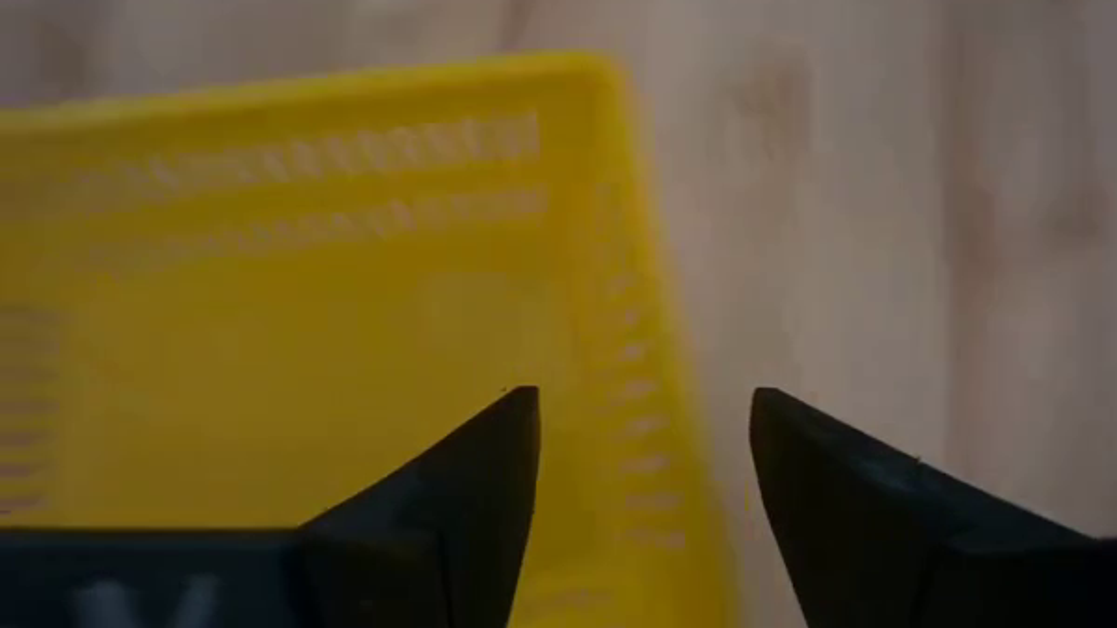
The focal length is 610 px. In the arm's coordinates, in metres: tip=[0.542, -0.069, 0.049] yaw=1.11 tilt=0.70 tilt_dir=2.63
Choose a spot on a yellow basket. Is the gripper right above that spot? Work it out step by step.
Yellow basket: pixel (311, 256)
Where the gripper would land: (633, 451)
Gap right in the image ≈ -0.082 m
Gap up in the image ≈ 0.046 m
Image right, in the arm's axes = (cos(yaw), sin(yaw)) = (cos(1.11), sin(1.11)) = (0.445, 0.896)
Image up, in the arm's axes = (-sin(yaw), cos(yaw)) = (-0.896, 0.445)
Move = gap right × image right + gap up × image up = -0.082 × (0.445, 0.896) + 0.046 × (-0.896, 0.445) = (-0.078, -0.053) m
Target = tip + move = (0.542, -0.069) + (-0.078, -0.053) = (0.464, -0.122) m
Distance to move = √((-0.078)² + (-0.053)²) = 0.094 m
Lined up (within 0.02 m)? 0.094 ≥ 0.02, so no
